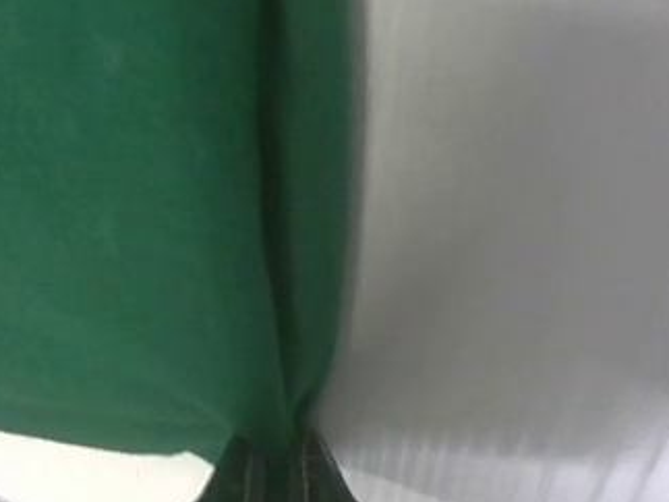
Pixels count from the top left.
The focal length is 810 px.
Which object lies further away from the lens, point (657, 308) or point (63, 52)?
(A) point (63, 52) (B) point (657, 308)
(A)
In three-dimensional space, how far apart are point (570, 272) and point (297, 162)?
(A) 40 millimeters (B) 84 millimeters (C) 58 millimeters (D) 27 millimeters
(A)
Give the depth of point (570, 272) relative to the camera.
(A) 171 millimeters (B) 476 millimeters (C) 103 millimeters (D) 285 millimeters
(C)
Which one is less deep in the scene, point (297, 162) or point (52, 285)?
(A) point (52, 285) (B) point (297, 162)
(B)
the depth at point (508, 490)?
(A) 410 millimeters (B) 277 millimeters (C) 126 millimeters (D) 187 millimeters
(C)
Estimate how far from the lens point (195, 36) is.
(A) 109 millimeters (B) 53 millimeters
(A)
Length of the straight line joining point (63, 52) and point (657, 308)?
(A) 160 millimeters (B) 51 millimeters (C) 90 millimeters
(C)
